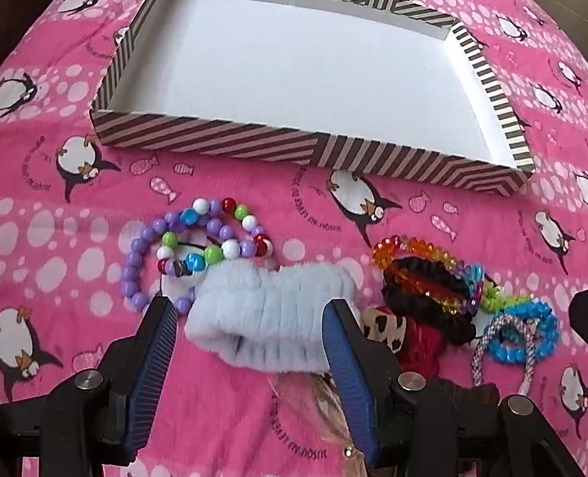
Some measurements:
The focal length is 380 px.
Prompt: Which sits closer to the camera, pixel x=410, y=193 or pixel x=161, y=225, in this frame?
Response: pixel x=161, y=225

Prompt: Which sits closer to the camera, pixel x=511, y=82 or pixel x=485, y=319, in this frame?
Response: pixel x=485, y=319

Prompt: Which sits closer to the camera, pixel x=91, y=239 or pixel x=543, y=74, in this frame?
Response: pixel x=91, y=239

Prompt: Pixel x=112, y=209 — depth? A rough figure will do.
Response: 21 centimetres

Prompt: Distance, pixel x=112, y=209 to pixel x=91, y=239? A rough figure will do.
Response: 2 centimetres

